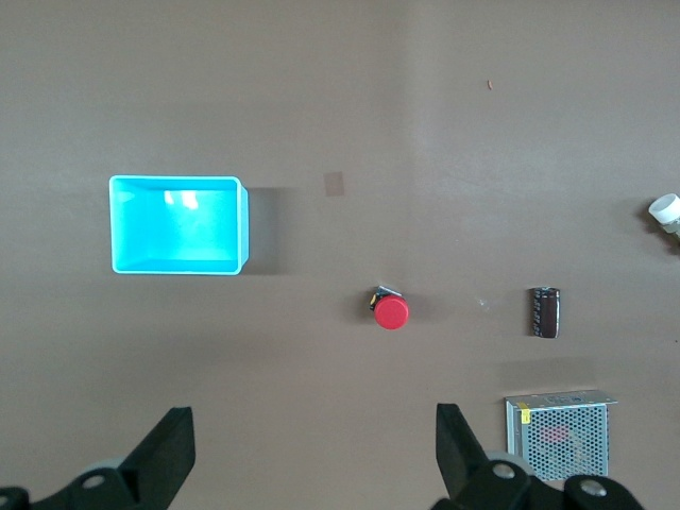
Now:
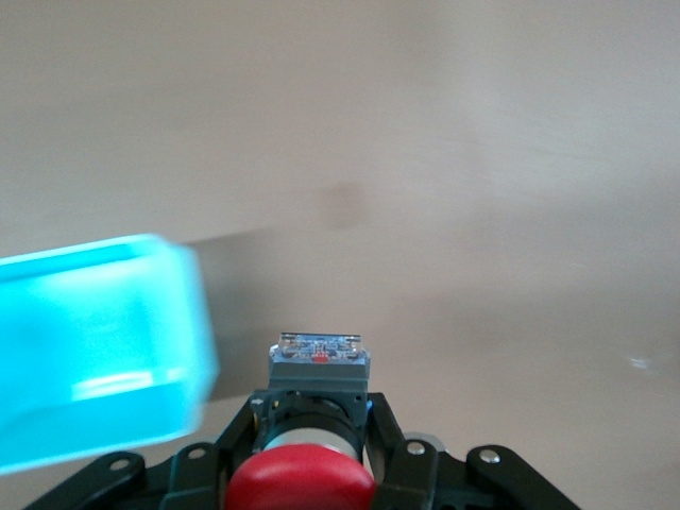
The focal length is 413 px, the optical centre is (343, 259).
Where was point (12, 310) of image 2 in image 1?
[155, 206]
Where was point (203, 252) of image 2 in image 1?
[258, 195]
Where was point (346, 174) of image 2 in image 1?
[341, 168]
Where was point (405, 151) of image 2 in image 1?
[374, 162]
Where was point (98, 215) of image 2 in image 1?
[208, 165]
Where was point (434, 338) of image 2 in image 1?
[371, 265]
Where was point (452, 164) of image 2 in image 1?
[398, 173]
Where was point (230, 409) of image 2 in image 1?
[256, 281]
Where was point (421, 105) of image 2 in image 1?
[387, 139]
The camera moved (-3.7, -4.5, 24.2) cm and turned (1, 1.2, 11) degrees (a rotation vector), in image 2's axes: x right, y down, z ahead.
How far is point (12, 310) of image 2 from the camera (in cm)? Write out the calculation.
Match in image 1: (155, 206)
Lens distortion: small
Corrected for the turn = (155, 206) rotated by (-1, -1.2, -11) degrees = (139, 251)
Disparity in x = 139 - 12 = 127 px
Pixels from centre = 139 - 343 = -204 px
Depth = (focal length * move right - pixels from centre * move ahead) / disparity = (413 * (-3.7) - (-204) * 24.2) / 127 = (-1528.1 - (-4936.8)) / 127 = 3408.7 / 127 = 26.8 cm
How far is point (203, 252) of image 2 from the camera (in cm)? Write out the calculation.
Match in image 1: (258, 195)
Lens distortion: small
Corrected for the turn = (258, 195) rotated by (-1, -1.2, -11) degrees = (239, 220)
Disparity in x = 239 - 203 = 36 px
Pixels from centre = 239 - 343 = -104 px
Depth = (focal length * move right - pixels from centre * move ahead) / disparity = (413 * (-3.7) - (-104) * 24.2) / 36 = (-1528.1 - (-2516.8)) / 36 = 988.7 / 36 = 27.5 cm
